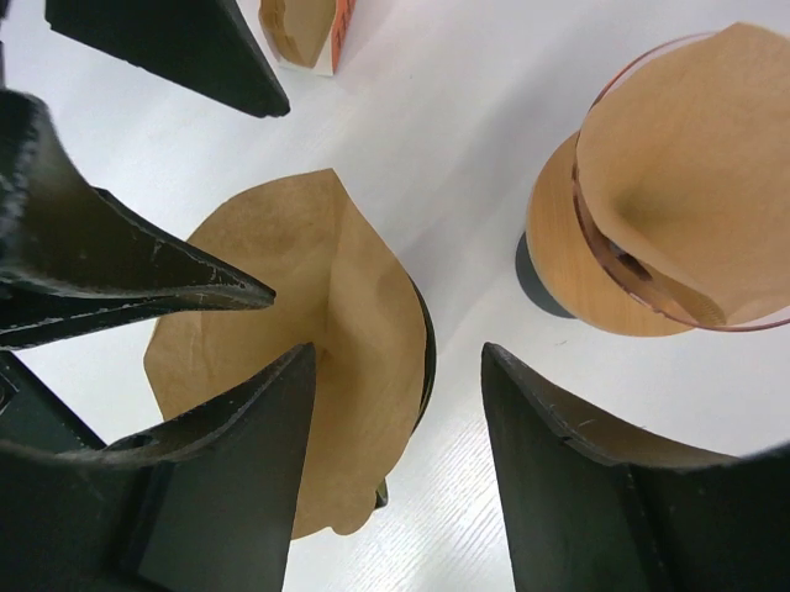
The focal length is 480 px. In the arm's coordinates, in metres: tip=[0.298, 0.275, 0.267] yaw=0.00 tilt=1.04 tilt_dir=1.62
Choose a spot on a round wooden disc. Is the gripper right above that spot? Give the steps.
Round wooden disc: pixel (569, 270)
Spot straight below the gripper: (401, 355)
Gap right in the image: about 0.082 m
Gap up in the image: about 0.046 m
Image right, in the arm's axes = (cos(yaw), sin(yaw)) = (cos(0.00), sin(0.00)) = (1.000, 0.000)
Image up, in the arm's axes = (-sin(yaw), cos(yaw)) = (0.000, 1.000)
Move = gap right * image right + gap up * image up = 0.082 * (1.000, 0.000) + 0.046 * (0.000, 1.000) = (0.082, 0.046) m
New position = tip + move = (0.298, 0.275) + (0.082, 0.046) = (0.380, 0.321) m
Distance to move = sqrt(0.082^2 + 0.046^2) = 0.094 m
Lined up (within 0.02 m)? 0.094 >= 0.02, so no
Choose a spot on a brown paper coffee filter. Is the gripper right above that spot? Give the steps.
Brown paper coffee filter: pixel (684, 172)
Spot straight below the gripper: (401, 355)
Gap right in the image: about 0.132 m
Gap up in the image: about 0.089 m
Image right, in the arm's axes = (cos(yaw), sin(yaw)) = (cos(0.00), sin(0.00)) = (1.000, 0.000)
Image up, in the arm's axes = (-sin(yaw), cos(yaw)) = (0.000, 1.000)
Move = gap right * image right + gap up * image up = 0.132 * (1.000, 0.000) + 0.089 * (0.000, 1.000) = (0.132, 0.089) m
New position = tip + move = (0.298, 0.275) + (0.132, 0.089) = (0.430, 0.364) m
Distance to move = sqrt(0.132^2 + 0.089^2) = 0.159 m
Lined up (within 0.02 m)? 0.159 >= 0.02, so no
